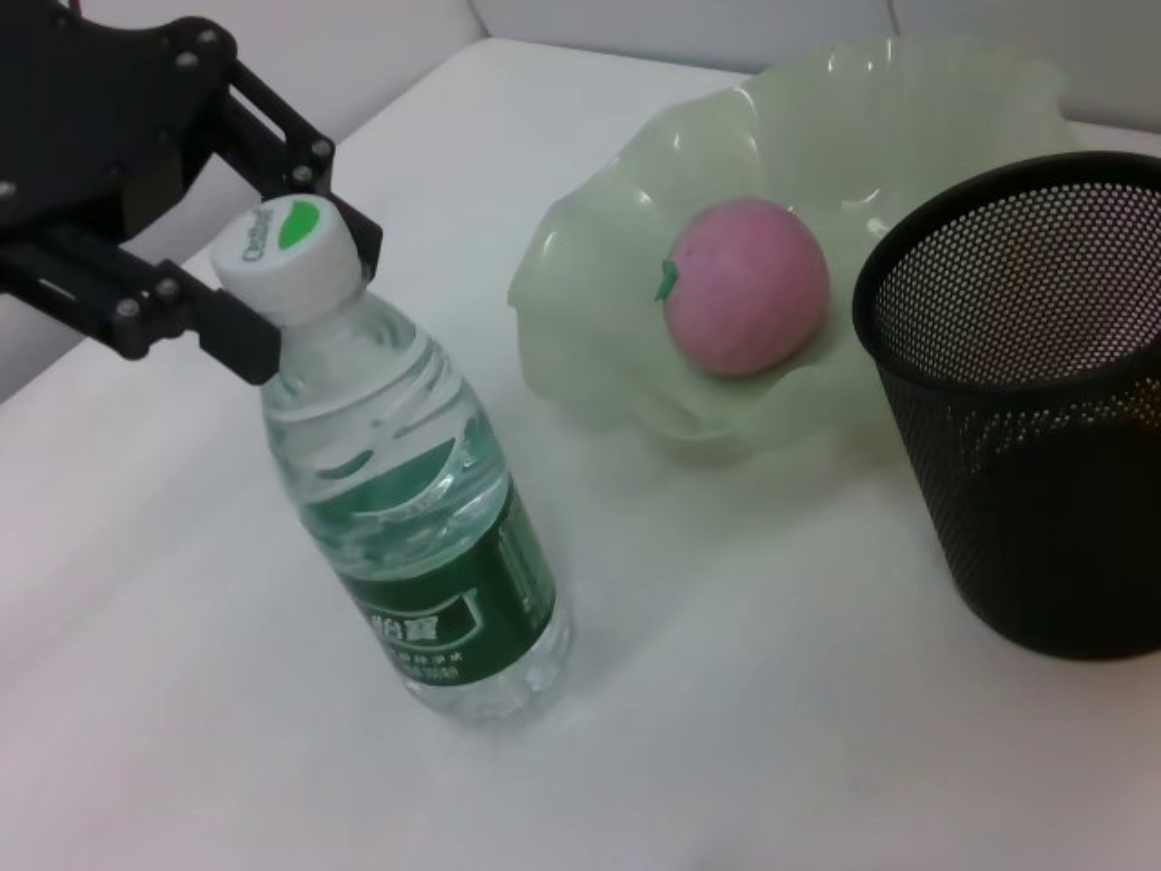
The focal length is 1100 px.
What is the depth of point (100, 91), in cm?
27.2
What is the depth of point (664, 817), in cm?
31.3
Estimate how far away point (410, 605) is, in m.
0.30
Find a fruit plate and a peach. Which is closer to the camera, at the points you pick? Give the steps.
Fruit plate: at (907, 127), depth ~ 44.1 cm
Peach: at (746, 287), depth ~ 38.9 cm
Compare the depths: 38.9 < 44.1
Answer: peach
